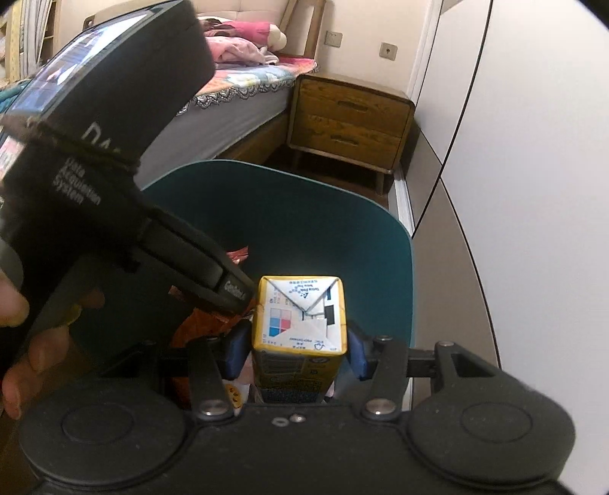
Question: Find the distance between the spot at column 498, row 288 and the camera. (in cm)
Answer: 29.8

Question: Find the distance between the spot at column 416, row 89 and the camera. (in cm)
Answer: 111.7

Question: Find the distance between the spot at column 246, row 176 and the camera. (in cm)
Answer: 27.8

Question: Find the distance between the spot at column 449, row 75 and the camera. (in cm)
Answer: 64.2

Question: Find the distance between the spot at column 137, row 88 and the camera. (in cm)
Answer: 7.1

